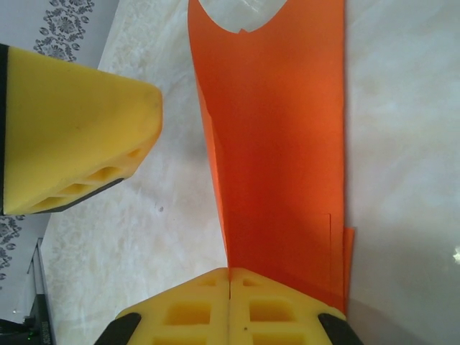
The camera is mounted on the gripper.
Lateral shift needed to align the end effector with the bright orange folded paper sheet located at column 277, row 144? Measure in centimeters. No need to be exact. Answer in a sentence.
Measured left/right from the fingertips, the bright orange folded paper sheet located at column 277, row 144 sits 2 centimeters right.
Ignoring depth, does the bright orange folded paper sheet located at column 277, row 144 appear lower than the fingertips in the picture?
No.
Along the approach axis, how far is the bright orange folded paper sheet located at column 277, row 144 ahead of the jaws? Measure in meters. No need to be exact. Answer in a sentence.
Looking down the gripper's axis, the fingertips are behind the bright orange folded paper sheet located at column 277, row 144 by 0.04 meters.
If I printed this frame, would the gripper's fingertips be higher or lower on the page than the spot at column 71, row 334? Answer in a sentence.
In the frame, the gripper's fingertips appear higher than the spot at column 71, row 334.
